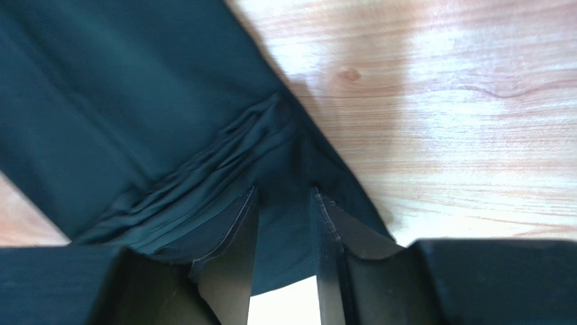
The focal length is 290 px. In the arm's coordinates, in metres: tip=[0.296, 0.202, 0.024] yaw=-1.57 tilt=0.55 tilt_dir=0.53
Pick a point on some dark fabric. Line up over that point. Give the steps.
Dark fabric: at (155, 121)
Going straight down, the gripper lands at: (288, 187)
Gap right in the picture: about -0.081 m
Gap up in the picture: about 0.031 m
Picture right, in the arm's axes = (cos(yaw), sin(yaw)) = (cos(-1.57), sin(-1.57)) = (0.001, -1.000)
Picture up, in the arm's axes = (-sin(yaw), cos(yaw)) = (1.000, 0.001)
Move = gap right * picture right + gap up * picture up = -0.081 * (0.001, -1.000) + 0.031 * (1.000, 0.001) = (0.031, 0.081) m
Target = tip + move = (0.296, 0.202) + (0.031, 0.081) = (0.327, 0.283) m
Distance to move = sqrt(0.031^2 + 0.081^2) = 0.087 m
Lined up already (within 0.02 m)? 0.087 >= 0.02, so no
